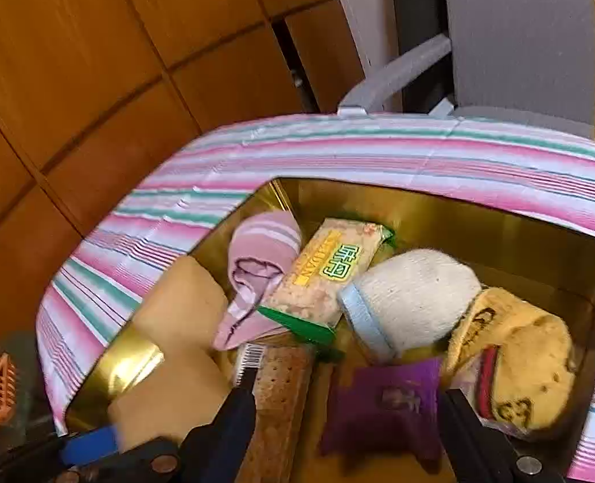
Need depth of pixel (207,13) from the camera. Answer in millimeters. Use a full sentence.
Answer:
Looking through the camera, pixel (207,13) is about 794 mm away.
Judge whether the sponge at (175,399) lies more than 400 mm away from the camera. Return a boolean.
Answer:
false
Is it the purple pouch at (387,410) or pixel (373,80) that's closer to the camera? Use a full sentence.
Answer:
Between the purple pouch at (387,410) and pixel (373,80), the lens is nearest to the purple pouch at (387,410).
Which is the closer of the two, pixel (361,66) or pixel (412,448)? Use a full sentence.
Answer:
Comparing how far pixel (361,66) and pixel (412,448) are from the camera, the nearer is pixel (412,448).
Depth of pixel (509,120) from the viewer, in millimeters? Use a full sentence.
Answer:
Pixel (509,120) lies at roughly 694 mm from the camera.
